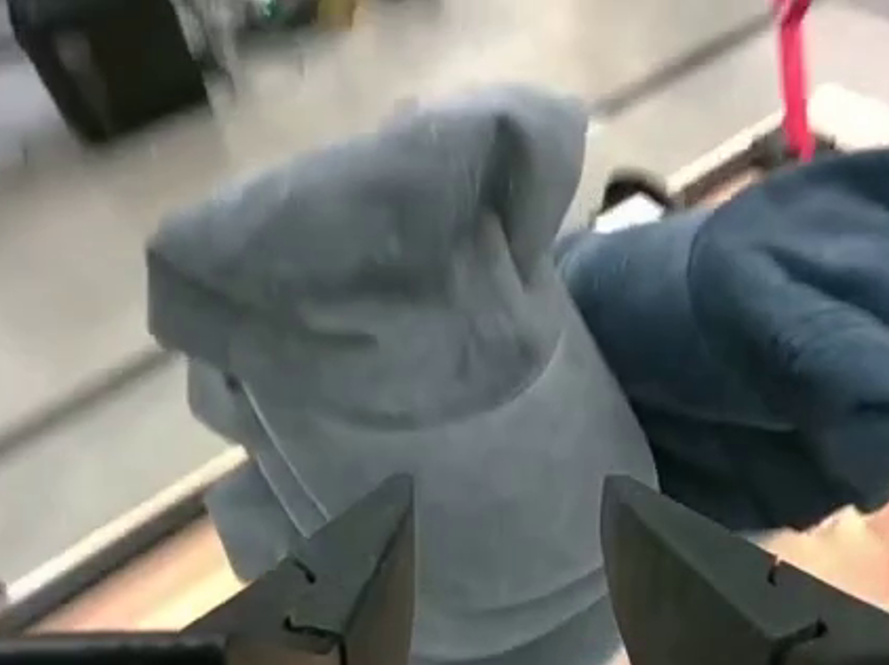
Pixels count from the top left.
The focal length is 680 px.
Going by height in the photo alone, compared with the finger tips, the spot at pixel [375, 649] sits lower.
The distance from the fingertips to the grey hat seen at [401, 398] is 6 inches.
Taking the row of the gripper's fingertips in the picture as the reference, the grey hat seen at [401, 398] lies above it.
